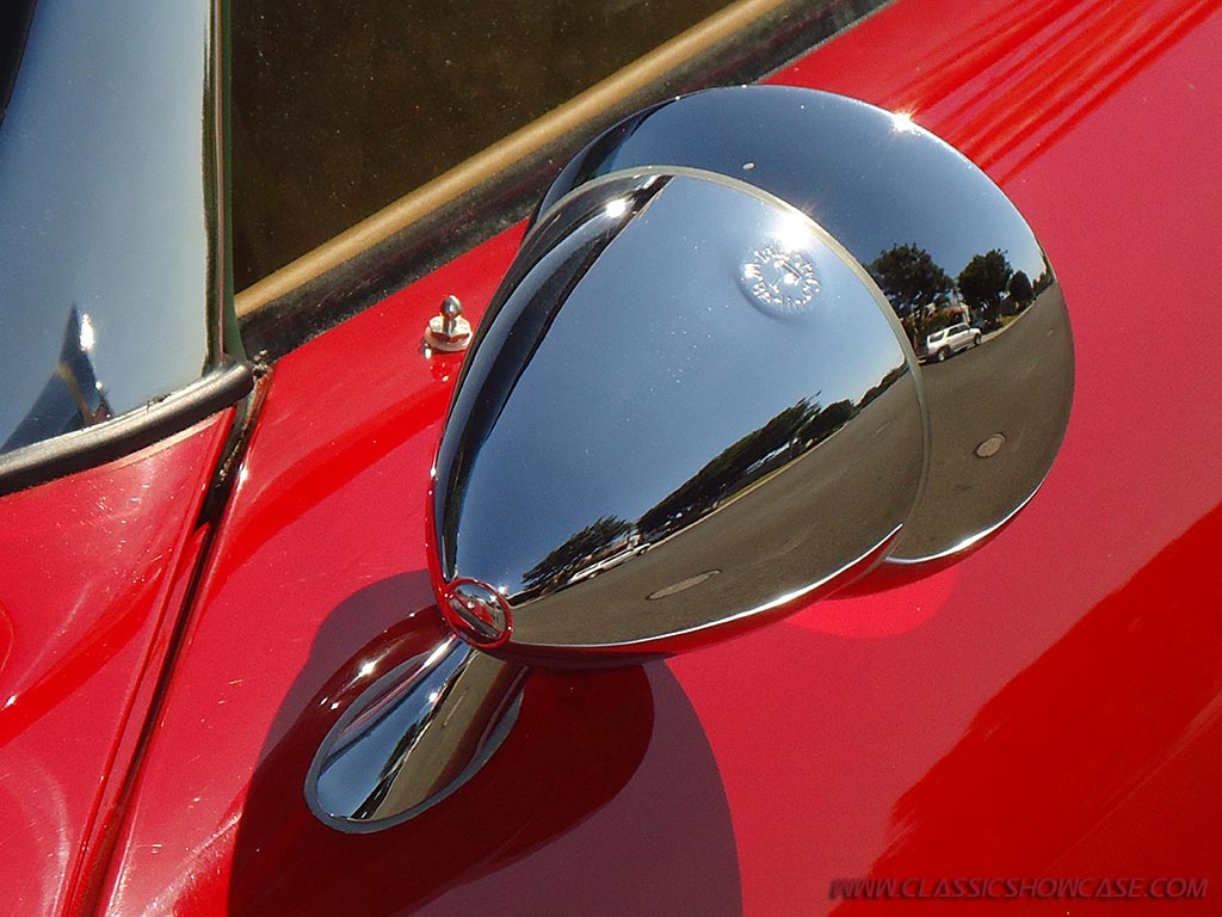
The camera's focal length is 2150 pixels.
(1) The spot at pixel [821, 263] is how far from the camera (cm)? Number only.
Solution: 43.0
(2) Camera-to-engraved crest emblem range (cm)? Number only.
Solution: 42.7
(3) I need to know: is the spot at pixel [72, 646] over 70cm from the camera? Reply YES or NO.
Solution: NO.
